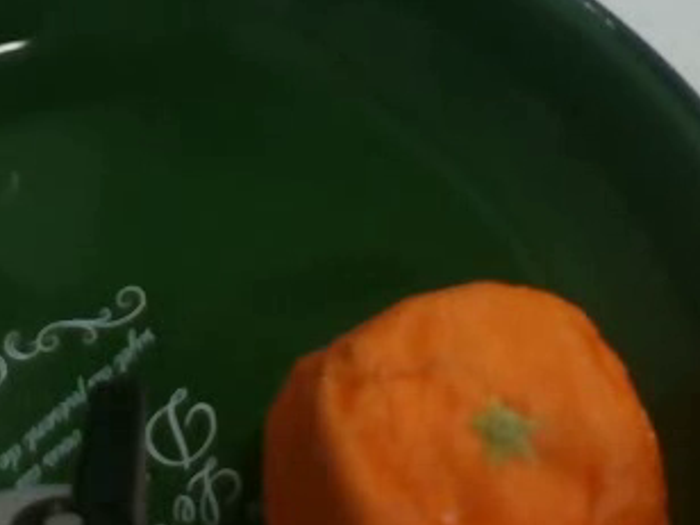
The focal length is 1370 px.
1. Let me know the depth of the surface at 71,348. [mm]
~239mm
2. ok so the surface at 639,146 and the surface at 603,460, which one is further away from the camera in this shot
The surface at 639,146
3. In this picture, how far from the camera is the surface at 492,110 (mm)?
~248mm
4. What's the distance from my viewpoint to the surface at 42,298 (mm)?
~242mm
5. Determine whether the surface at 107,60 is located at a distance greater than 370mm from the camera. Yes or no?
No
6. The surface at 55,182 is how far from the camera (mm)?
~249mm
7. I'm wondering how far the surface at 639,146 is from the surface at 492,110. [mm]
~28mm
8. How far is the surface at 42,298 away from the surface at 55,182 (mm)?
~22mm
